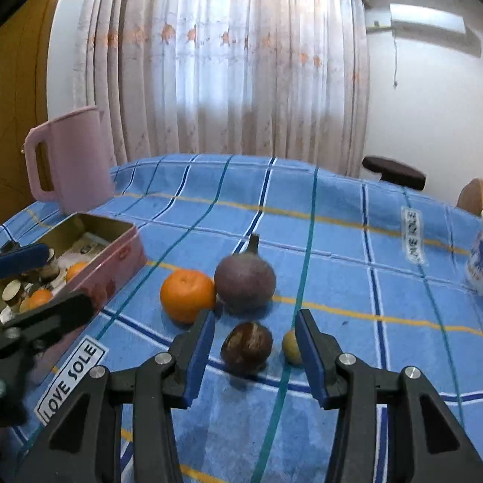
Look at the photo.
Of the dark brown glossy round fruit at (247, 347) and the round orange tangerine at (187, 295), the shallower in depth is the dark brown glossy round fruit.
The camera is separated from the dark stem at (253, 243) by 0.19 m.
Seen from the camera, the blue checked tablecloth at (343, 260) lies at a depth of 0.25 m.
